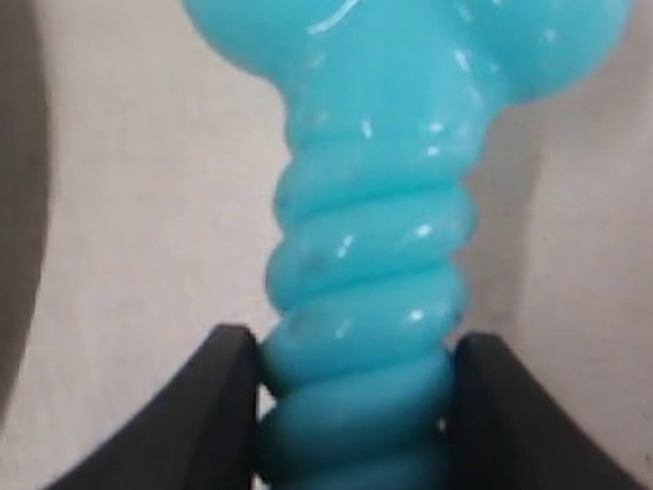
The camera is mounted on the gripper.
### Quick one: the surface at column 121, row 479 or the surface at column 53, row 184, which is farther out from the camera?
the surface at column 53, row 184

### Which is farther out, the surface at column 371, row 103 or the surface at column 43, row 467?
the surface at column 43, row 467

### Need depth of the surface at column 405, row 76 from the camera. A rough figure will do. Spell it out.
twelve centimetres

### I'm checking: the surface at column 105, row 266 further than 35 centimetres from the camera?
no

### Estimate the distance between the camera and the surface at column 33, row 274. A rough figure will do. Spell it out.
seventeen centimetres

